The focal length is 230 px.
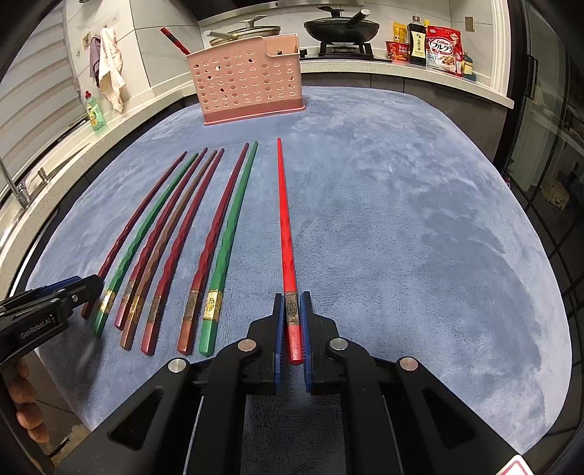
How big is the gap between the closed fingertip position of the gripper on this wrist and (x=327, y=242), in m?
0.049

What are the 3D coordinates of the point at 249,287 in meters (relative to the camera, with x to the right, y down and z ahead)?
(-0.027, 0.025, 0.136)

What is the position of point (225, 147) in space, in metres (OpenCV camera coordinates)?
(-0.089, -0.129, 0.267)

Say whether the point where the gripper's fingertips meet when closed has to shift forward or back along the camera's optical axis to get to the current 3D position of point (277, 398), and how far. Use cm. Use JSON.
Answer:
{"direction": "back", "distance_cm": 3.6}

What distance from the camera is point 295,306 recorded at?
0.122 meters

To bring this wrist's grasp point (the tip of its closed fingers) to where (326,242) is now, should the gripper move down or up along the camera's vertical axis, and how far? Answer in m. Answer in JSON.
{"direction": "up", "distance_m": 0.038}

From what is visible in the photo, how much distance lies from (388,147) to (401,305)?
0.629ft

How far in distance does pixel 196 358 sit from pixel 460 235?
0.658ft

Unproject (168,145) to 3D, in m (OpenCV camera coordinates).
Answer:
(-0.215, -0.172, 0.318)

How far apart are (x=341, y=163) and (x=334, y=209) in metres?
0.070

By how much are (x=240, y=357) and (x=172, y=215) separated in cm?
16.6

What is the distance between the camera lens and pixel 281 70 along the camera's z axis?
0.278 metres

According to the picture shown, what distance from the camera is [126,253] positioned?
0.545 feet

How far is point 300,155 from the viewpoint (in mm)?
227

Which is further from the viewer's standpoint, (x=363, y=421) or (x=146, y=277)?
(x=146, y=277)

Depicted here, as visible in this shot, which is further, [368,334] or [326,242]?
[326,242]

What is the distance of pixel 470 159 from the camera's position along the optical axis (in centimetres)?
21.0

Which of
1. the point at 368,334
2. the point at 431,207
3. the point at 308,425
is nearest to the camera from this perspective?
the point at 308,425

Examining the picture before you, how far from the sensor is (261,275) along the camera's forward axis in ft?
0.459

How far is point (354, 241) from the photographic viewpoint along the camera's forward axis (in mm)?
149

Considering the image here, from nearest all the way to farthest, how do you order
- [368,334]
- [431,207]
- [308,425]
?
1. [308,425]
2. [368,334]
3. [431,207]

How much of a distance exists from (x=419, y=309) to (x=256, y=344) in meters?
0.094

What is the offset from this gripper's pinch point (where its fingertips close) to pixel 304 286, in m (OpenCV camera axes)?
(0.005, -0.013, 0.003)

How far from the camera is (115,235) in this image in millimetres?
183

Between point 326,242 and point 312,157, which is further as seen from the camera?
point 312,157

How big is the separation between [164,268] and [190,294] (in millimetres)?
35

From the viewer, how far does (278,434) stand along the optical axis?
3.15 inches
